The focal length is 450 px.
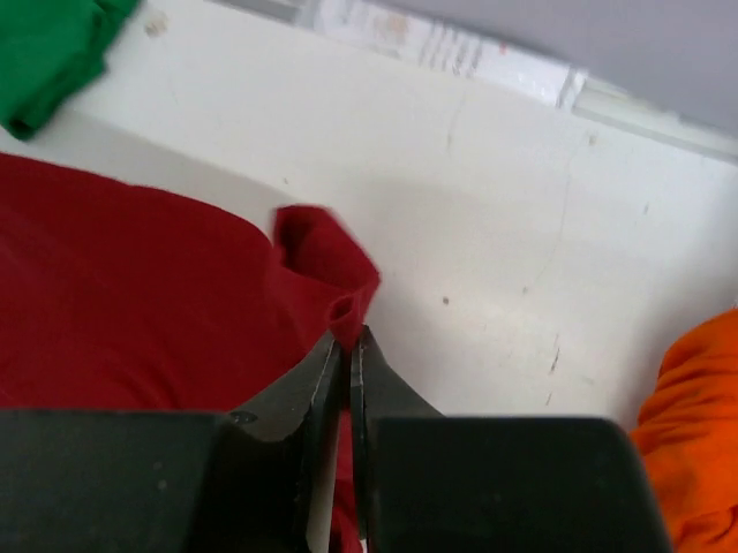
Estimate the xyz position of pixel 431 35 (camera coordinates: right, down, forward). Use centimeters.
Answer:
(6.6, -26.5, 47.7)

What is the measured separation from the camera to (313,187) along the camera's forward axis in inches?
18.53

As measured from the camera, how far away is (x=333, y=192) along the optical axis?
1.527ft

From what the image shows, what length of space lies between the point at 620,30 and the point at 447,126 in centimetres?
16.5

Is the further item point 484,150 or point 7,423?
point 484,150

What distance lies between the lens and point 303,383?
9.4cm

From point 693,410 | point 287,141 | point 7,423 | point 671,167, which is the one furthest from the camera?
point 287,141

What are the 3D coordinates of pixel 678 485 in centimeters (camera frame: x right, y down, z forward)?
(21.4, 14.0, 30.9)

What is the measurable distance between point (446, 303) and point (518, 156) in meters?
0.159

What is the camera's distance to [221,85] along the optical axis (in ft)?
1.664

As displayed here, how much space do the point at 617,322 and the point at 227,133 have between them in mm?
439

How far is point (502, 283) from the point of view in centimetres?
42.4

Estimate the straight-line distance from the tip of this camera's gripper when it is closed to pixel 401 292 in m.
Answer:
0.293

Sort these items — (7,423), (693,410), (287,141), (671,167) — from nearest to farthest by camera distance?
1. (7,423)
2. (693,410)
3. (671,167)
4. (287,141)

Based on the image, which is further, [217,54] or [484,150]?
[217,54]

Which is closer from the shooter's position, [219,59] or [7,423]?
[7,423]

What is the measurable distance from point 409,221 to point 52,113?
1.497 feet

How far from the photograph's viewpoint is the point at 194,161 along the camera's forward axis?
0.500 meters

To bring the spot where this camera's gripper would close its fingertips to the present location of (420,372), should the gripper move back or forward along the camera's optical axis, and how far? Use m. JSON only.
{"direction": "forward", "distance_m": 0.277}

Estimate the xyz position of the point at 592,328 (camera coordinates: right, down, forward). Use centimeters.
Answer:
(20.1, 4.1, 40.4)

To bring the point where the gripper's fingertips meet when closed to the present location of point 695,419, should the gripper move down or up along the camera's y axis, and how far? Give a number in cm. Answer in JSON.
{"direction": "down", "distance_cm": 7.8}

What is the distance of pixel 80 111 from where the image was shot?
0.538 meters

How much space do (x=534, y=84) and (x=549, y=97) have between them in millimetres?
21

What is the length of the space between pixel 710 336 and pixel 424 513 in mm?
378

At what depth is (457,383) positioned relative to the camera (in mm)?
420

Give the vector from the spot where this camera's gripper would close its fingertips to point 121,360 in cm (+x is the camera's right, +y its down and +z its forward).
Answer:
(-13.2, 2.6, 10.1)

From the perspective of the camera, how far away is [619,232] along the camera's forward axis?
0.411 meters
